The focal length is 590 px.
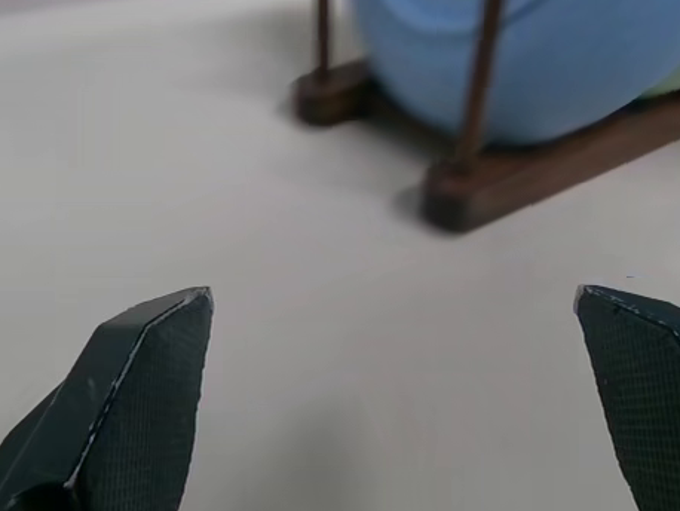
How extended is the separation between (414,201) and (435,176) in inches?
0.81

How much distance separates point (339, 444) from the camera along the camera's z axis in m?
0.145

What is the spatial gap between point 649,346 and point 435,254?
0.435 ft

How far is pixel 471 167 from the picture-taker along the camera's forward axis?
215 mm

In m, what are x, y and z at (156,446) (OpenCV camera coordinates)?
(-0.023, 0.024, 0.075)

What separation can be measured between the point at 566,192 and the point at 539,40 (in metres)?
0.078

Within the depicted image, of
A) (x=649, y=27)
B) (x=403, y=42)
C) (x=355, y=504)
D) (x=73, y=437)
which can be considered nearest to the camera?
(x=73, y=437)

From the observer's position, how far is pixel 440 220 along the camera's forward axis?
0.723 feet

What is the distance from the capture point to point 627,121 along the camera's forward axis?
0.256m

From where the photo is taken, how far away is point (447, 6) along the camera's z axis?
0.216m

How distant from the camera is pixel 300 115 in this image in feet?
0.920

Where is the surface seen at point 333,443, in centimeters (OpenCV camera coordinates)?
(-0.2, 4.7, 14.5)

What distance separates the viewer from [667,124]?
0.270 m

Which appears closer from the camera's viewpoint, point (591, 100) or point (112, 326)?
point (112, 326)

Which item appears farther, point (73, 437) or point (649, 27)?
point (649, 27)

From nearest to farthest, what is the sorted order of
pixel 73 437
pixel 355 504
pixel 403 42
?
1. pixel 73 437
2. pixel 355 504
3. pixel 403 42

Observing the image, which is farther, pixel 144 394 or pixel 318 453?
pixel 318 453

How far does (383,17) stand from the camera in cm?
24.4

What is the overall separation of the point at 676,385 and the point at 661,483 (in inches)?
0.56

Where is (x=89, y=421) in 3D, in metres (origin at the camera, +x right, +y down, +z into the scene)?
(-0.027, 0.018, 0.062)

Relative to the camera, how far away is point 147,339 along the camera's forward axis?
0.075m

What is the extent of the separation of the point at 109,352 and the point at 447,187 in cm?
16.0
